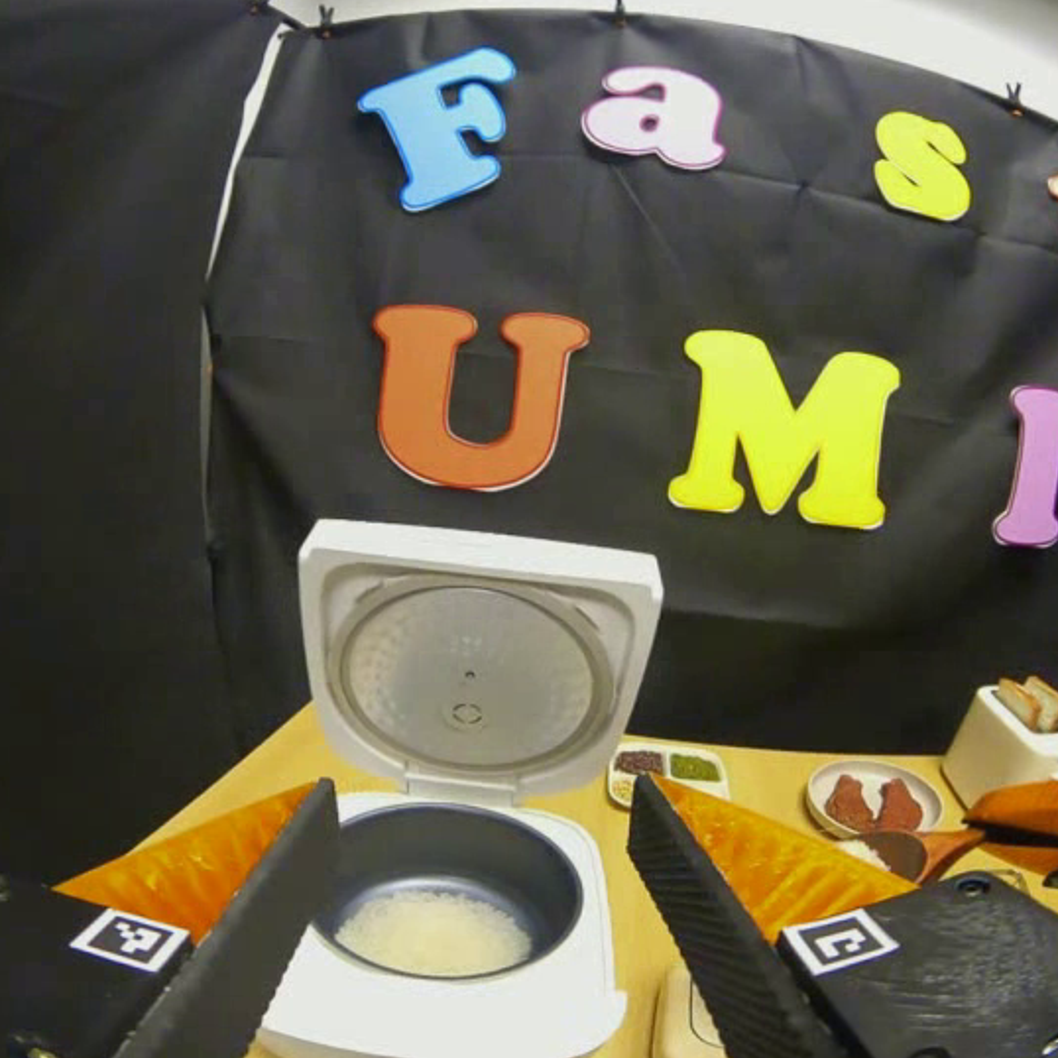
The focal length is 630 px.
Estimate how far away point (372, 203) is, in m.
0.87
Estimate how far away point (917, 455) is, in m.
0.79
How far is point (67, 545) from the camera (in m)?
0.70
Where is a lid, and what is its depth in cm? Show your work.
Position in the image: (474, 630)
Edge pixels: (307, 648), (637, 685)
Size in pixels = √((637 − 307)² + (685 − 648)²) = 332 px
Real size ≈ 22.2 cm
Distance from the camera = focal length × real size / size in pixels = 630 × 22.2 / 332 = 42.1 cm
